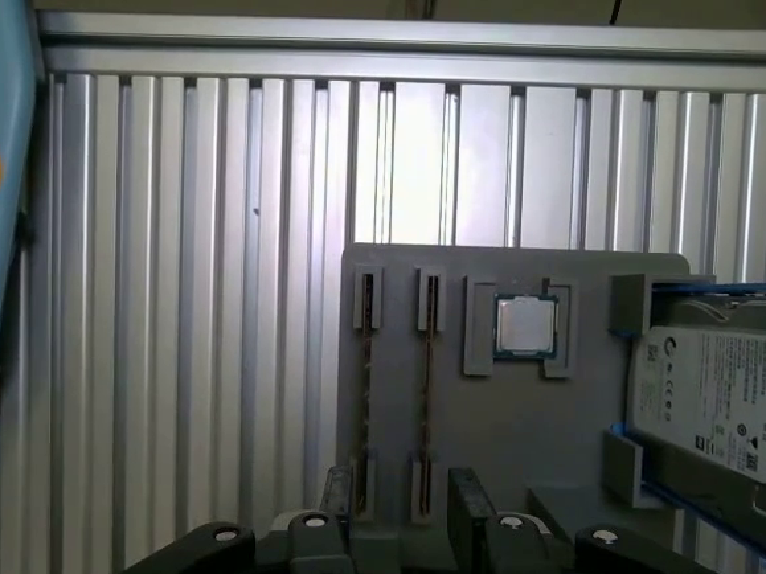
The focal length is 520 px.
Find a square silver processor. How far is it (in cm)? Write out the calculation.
Pixel: (524, 316)
Endpoints: (526, 296), (526, 355)
Span in the image = 355 − 296 = 59 px
True span ≈ 3.3 cm
Distance from the camera = focal length × true span / span in the image = 520 × 3.3 / 59 = 29.1 cm
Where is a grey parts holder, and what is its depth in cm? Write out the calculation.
Pixel: (520, 421)
Endpoints: (340, 384), (625, 392)
Span in the image = √((625 − 340)² + (392 − 384)²) = 285 px
True span ≈ 17.0 cm
Distance from the camera = focal length × true span / span in the image = 520 × 17.0 / 285 = 31.0 cm
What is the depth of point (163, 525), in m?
0.33
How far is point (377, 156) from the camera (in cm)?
31.5
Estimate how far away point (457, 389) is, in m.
0.31
